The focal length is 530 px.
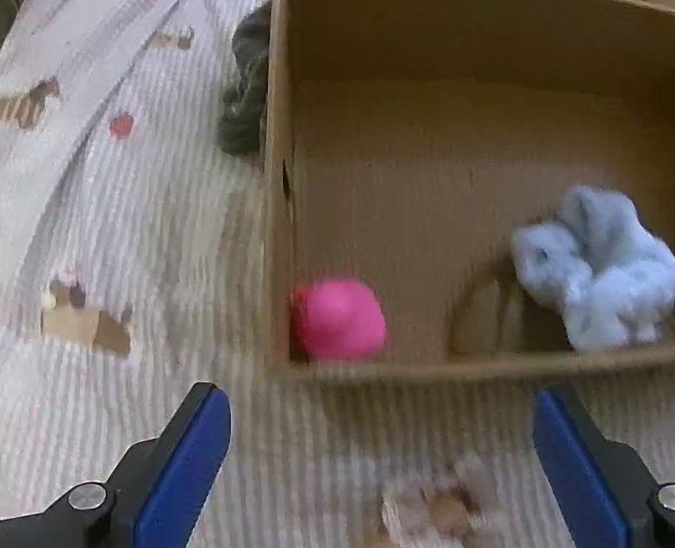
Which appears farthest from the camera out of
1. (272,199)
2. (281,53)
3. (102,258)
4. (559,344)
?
(102,258)

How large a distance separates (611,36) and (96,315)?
335 millimetres

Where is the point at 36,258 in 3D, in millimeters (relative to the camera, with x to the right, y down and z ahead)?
(-191, -7, 299)

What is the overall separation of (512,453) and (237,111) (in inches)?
10.40

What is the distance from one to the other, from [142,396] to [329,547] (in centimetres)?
11.9

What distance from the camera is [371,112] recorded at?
31.3 cm

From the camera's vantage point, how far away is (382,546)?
216 millimetres

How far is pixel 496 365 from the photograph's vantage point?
199mm

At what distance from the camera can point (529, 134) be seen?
0.31 metres

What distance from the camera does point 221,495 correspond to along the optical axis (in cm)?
23.1

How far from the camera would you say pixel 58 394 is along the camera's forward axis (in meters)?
0.26

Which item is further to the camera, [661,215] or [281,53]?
[661,215]

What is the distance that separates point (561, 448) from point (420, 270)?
0.20m

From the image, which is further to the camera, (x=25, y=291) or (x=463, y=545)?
(x=25, y=291)

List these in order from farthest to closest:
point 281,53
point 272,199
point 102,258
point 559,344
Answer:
point 102,258
point 559,344
point 281,53
point 272,199

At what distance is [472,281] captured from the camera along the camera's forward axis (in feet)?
0.96

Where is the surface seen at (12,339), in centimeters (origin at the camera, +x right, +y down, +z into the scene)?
(-19.7, 4.1, 27.7)

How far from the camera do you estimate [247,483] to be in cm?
23.3

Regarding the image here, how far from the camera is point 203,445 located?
0.339 ft

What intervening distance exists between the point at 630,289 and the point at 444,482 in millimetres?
127

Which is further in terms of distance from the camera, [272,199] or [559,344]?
[559,344]

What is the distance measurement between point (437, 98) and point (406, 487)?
0.23 m

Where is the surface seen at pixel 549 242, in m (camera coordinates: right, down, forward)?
(0.112, -0.016, 0.266)
